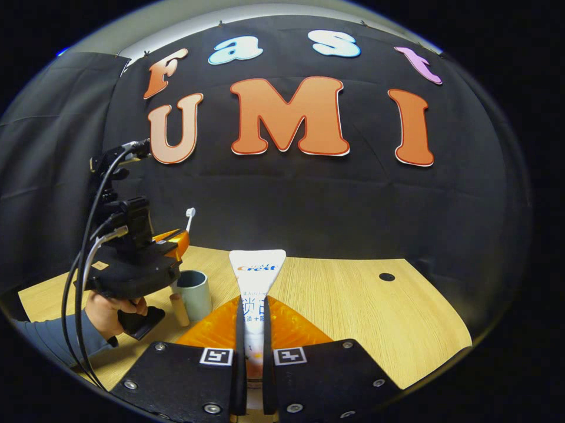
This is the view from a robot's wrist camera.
What's the spatial distance between the spot at (236, 346) and the spot at (263, 283), in centimeters? Return JSON. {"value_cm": 7.6}
From where the camera stands, is the spot at (249, 300) or the spot at (164, 321) closer? Return JSON. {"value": "spot at (249, 300)"}
From where this photo was taken, how far away is the spot at (236, 346), in centimeters? Return JSON. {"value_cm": 6.8}
need distance the spot at (226, 174) to the spot at (164, 321)
Answer in centimeters. Return JSON. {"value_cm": 51.5}
21 centimetres — is the spot at (251, 329) closer than that to the camera? Return JSON. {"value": true}
